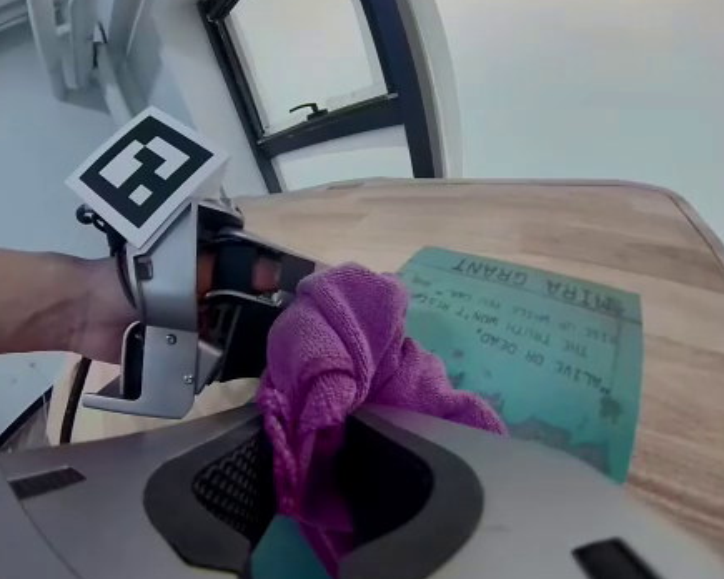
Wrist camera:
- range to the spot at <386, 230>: 35.0 centimeters
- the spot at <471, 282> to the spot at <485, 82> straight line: 78.1 centimeters
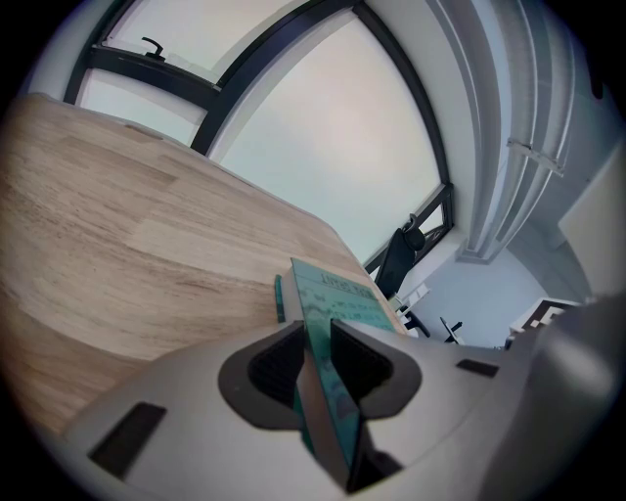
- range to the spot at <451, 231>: 169.1 centimeters
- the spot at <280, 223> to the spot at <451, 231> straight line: 250.9 centimeters
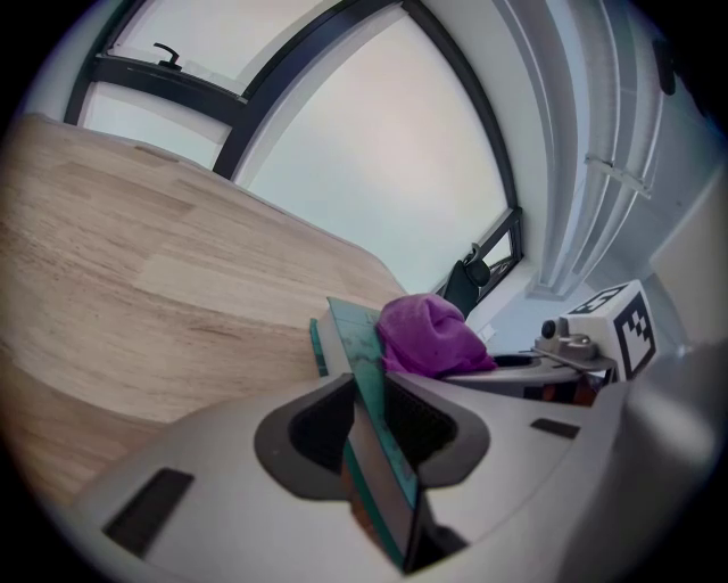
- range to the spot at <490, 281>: 188.0 centimeters
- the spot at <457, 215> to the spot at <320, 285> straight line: 118.9 centimeters
